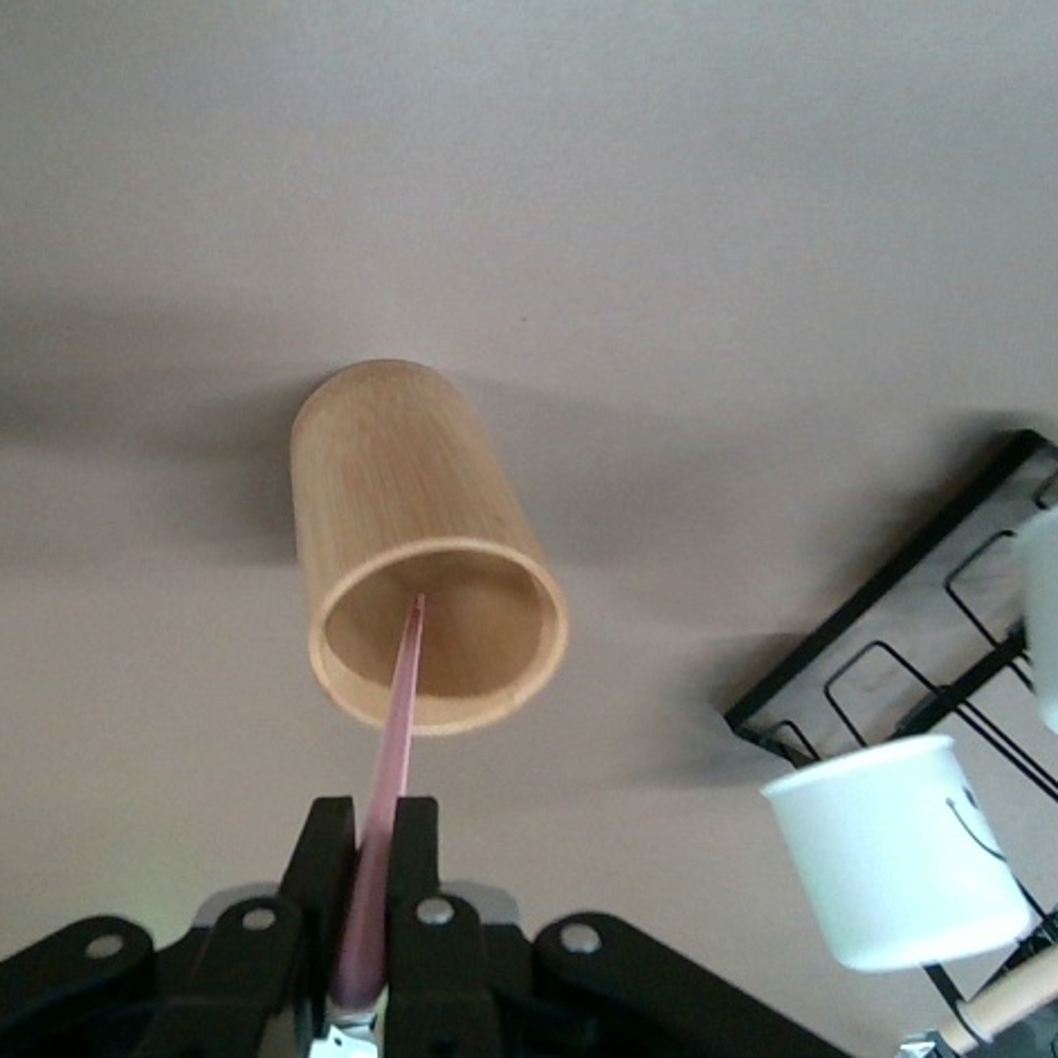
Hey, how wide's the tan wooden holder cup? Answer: Measured across, the tan wooden holder cup comes to 74mm.
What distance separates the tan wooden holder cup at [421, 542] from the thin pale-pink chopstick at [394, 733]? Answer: A straight line from the tan wooden holder cup to the thin pale-pink chopstick would be 65mm long.
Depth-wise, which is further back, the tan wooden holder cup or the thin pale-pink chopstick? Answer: Out of the tan wooden holder cup and the thin pale-pink chopstick, the one further from the camera is the tan wooden holder cup.
